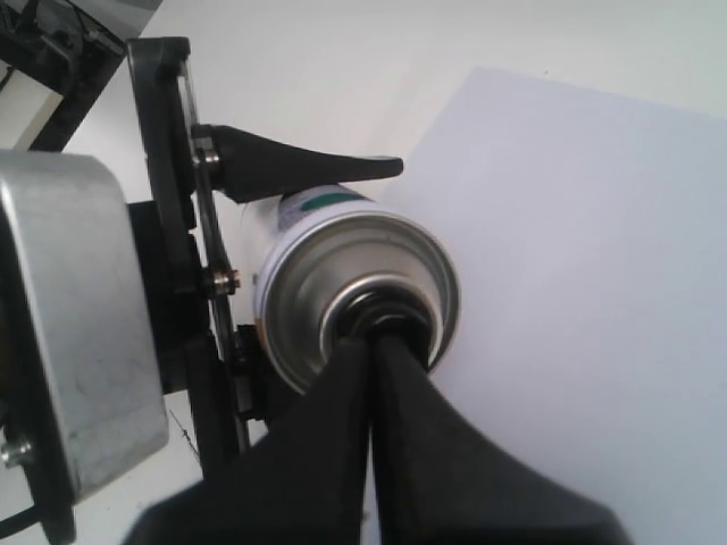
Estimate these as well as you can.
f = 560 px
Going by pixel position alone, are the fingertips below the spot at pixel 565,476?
No.
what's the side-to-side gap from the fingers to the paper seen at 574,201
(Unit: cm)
8.7 cm right.
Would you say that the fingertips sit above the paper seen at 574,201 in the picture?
No.
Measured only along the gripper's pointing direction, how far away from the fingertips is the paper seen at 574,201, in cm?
12.2 cm.
